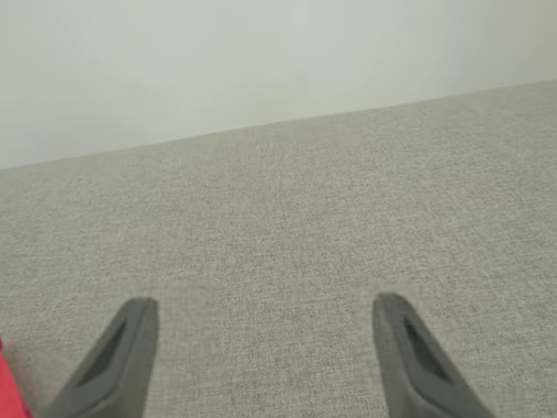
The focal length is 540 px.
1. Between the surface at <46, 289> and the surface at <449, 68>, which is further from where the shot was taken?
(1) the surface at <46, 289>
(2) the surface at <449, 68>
2
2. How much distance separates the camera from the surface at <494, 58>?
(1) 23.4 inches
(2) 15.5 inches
1
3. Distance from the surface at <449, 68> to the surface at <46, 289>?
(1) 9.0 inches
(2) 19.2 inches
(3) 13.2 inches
2
